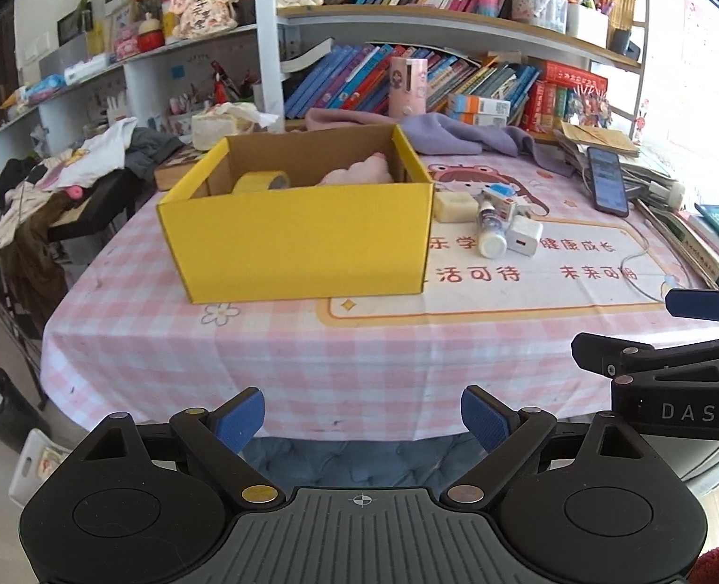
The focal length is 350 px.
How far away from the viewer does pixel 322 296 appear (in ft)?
1.13

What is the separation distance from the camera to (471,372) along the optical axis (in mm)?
324

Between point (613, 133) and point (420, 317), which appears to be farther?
point (613, 133)

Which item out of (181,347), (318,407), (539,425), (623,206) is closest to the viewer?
(539,425)

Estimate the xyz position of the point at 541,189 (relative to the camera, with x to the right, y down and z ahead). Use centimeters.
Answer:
(33.7, -19.5, 57.4)

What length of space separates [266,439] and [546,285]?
33.15 inches

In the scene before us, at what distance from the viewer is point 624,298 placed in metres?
0.34

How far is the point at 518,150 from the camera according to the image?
713mm

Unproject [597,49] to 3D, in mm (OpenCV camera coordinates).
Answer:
(576, -606, 553)

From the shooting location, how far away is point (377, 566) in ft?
0.14

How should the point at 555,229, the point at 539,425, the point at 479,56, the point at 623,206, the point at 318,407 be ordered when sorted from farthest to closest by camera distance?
the point at 479,56
the point at 623,206
the point at 555,229
the point at 318,407
the point at 539,425

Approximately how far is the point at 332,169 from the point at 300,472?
2.497 feet

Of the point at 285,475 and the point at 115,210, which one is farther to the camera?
the point at 285,475

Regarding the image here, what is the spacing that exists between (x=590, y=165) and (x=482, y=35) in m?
0.52

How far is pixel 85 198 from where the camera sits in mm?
579

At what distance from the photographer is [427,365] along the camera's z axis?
316 mm

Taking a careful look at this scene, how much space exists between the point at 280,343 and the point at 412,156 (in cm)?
22.0

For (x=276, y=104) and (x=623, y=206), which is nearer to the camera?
(x=623, y=206)

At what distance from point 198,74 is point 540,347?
3.737ft

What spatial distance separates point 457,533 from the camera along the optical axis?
0.154ft

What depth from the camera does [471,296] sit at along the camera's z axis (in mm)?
346

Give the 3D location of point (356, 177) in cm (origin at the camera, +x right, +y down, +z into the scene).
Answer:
(-0.4, -14.1, 41.5)

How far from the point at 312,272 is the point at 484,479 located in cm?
27.5
